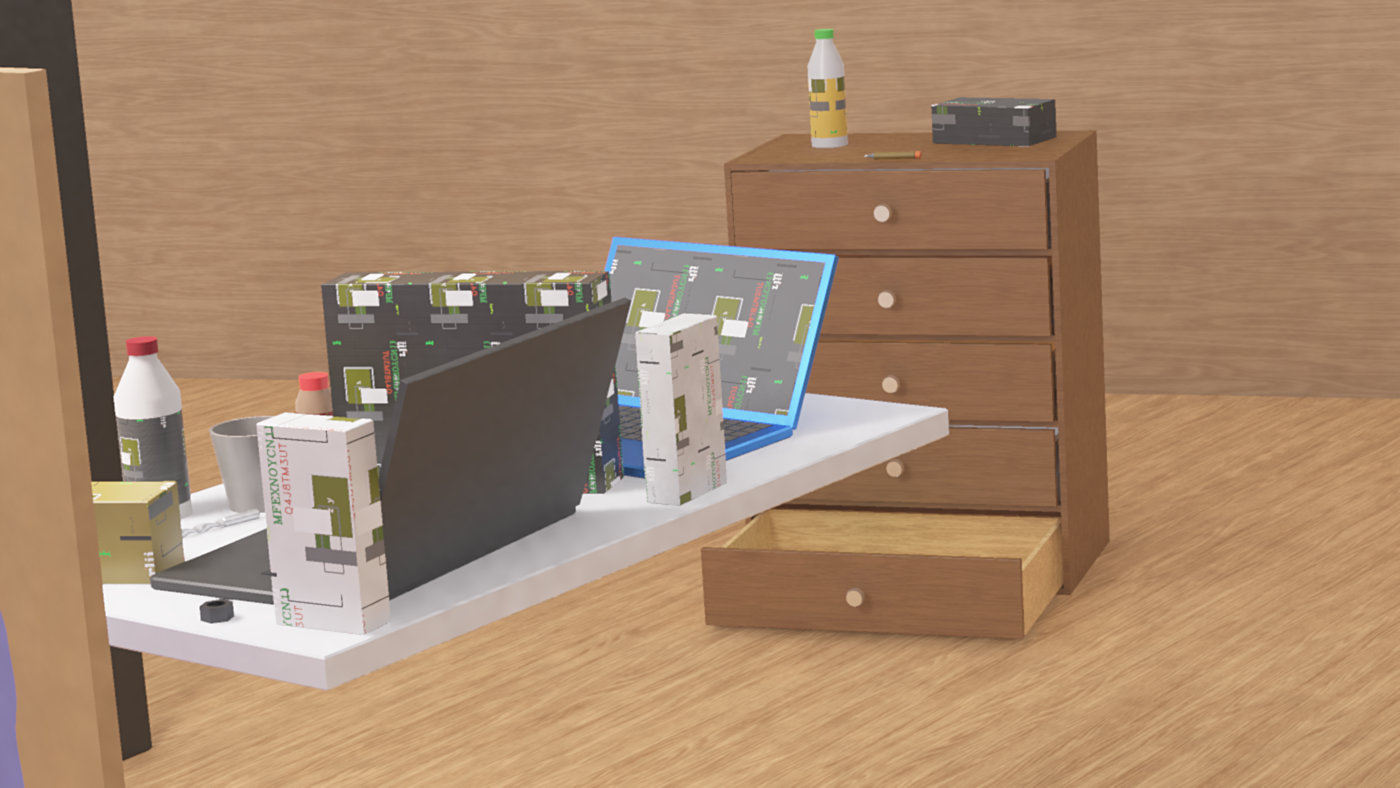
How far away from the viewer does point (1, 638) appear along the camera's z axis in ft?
7.55

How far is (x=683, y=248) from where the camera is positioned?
127.27 inches

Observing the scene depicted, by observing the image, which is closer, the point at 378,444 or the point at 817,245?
the point at 378,444

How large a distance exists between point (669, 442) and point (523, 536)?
0.568 feet

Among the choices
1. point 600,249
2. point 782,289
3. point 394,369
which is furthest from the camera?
point 600,249

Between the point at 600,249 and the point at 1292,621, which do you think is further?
the point at 600,249

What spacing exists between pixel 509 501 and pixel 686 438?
213 millimetres

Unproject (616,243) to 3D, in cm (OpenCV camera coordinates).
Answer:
(-9.2, -16.5, 329.2)

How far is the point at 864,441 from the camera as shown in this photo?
3049 mm

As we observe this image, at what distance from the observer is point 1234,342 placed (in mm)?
5805

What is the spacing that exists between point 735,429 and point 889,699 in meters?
1.21

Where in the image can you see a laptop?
(464, 459)

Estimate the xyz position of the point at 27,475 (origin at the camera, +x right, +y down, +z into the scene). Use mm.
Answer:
(-502, 61, 2237)

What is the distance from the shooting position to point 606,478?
2.91 m

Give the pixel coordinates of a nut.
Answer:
(216, 611)

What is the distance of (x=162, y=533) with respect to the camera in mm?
2707

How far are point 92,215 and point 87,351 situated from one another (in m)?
0.18

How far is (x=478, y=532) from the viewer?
8.821ft

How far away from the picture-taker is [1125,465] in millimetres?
5366
